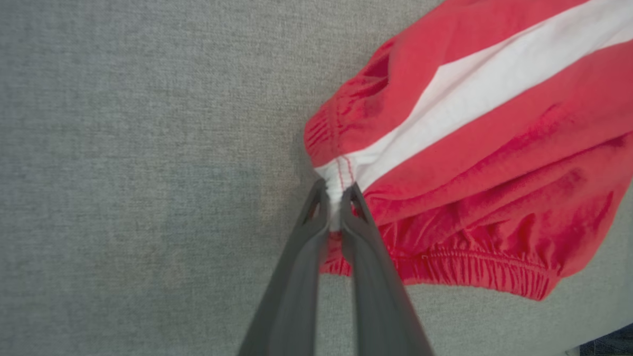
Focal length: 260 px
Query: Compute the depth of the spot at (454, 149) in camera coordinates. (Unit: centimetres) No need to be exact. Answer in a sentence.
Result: The range from the camera to the spot at (454, 149) is 11cm.
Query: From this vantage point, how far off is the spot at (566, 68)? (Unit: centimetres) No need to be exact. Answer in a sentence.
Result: The camera depth at the spot at (566, 68) is 12cm.
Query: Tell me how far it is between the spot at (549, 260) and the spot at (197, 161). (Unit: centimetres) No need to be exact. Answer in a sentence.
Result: distance from the spot at (549, 260) to the spot at (197, 161) is roughly 19cm
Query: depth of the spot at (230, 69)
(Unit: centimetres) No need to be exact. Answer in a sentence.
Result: In this image, the depth of the spot at (230, 69) is roughly 12cm.
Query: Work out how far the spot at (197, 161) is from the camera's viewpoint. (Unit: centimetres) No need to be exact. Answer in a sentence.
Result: Looking through the camera, the spot at (197, 161) is about 12cm away.
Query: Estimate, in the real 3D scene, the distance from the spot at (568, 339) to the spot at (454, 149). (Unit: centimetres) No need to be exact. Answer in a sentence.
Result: Going straight from the spot at (568, 339) to the spot at (454, 149) covers 25cm.
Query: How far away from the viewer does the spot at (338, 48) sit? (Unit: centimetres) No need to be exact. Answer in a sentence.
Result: The spot at (338, 48) has a depth from the camera of 13cm.
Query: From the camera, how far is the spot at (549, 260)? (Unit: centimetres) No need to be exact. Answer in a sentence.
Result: The spot at (549, 260) appears at a camera distance of 14cm.
